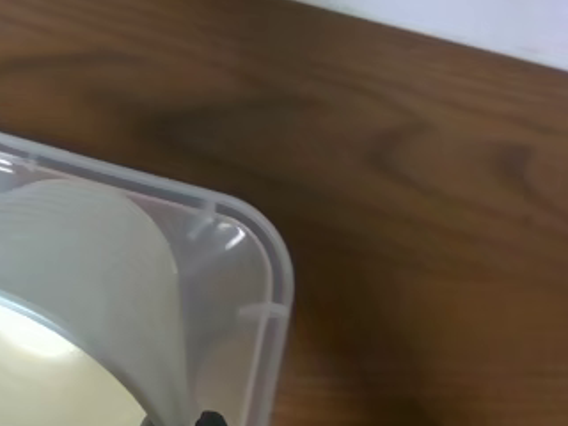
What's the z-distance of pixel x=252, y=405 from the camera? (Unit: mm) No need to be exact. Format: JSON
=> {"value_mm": 172}
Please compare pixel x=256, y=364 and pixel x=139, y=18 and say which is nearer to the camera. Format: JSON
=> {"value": "pixel x=256, y=364"}
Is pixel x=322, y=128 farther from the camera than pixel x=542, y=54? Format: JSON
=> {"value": false}
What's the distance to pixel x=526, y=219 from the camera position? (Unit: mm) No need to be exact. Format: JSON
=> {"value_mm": 402}
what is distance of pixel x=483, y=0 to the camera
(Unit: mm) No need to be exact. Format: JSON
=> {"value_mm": 385}
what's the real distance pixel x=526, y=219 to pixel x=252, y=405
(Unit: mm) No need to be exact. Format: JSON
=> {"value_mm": 286}
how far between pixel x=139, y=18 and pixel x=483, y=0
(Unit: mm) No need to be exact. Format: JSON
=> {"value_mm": 209}
